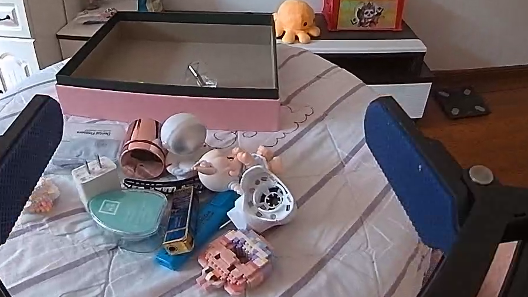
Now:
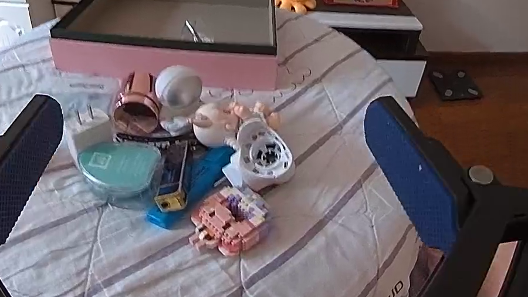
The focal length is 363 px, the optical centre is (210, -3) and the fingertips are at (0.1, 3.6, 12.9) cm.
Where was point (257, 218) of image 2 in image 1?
[260, 259]
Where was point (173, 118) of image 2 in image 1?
[179, 164]
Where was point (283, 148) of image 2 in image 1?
[285, 192]
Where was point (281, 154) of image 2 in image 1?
[283, 197]
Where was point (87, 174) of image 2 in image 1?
[97, 220]
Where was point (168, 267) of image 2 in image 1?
out of view
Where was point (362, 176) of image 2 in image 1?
[363, 214]
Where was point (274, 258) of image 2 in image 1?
[278, 296]
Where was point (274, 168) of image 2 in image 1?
[276, 211]
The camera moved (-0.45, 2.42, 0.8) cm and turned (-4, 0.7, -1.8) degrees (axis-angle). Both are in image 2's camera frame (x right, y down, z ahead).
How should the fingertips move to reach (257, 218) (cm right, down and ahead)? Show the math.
Match in image 1: (260, 259)
Lens distortion: too large to triangulate
Estimated depth ≈ 22.7 cm
Right of the camera ≈ 3.4 cm
Down from the camera ≈ 16.1 cm
From the fingertips = (right, down, depth) - fingertips = (3.4, 16.1, 22.7) - (0.1, 3.6, 12.9) = (3.3, 12.5, 9.8) cm
Would the fingertips close on that exact spot? no
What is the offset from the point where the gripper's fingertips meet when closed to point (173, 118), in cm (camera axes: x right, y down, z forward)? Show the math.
Match in image 1: (179, 164)
Lens distortion: too large to triangulate
Estimated depth ≈ 34.2 cm
Right of the camera ≈ -3.6 cm
Down from the camera ≈ 12.0 cm
From the fingertips = (right, down, depth) - fingertips = (-3.6, 12.0, 34.2) - (0.1, 3.6, 12.9) = (-3.7, 8.4, 21.3) cm
Would the fingertips close on that exact spot? no
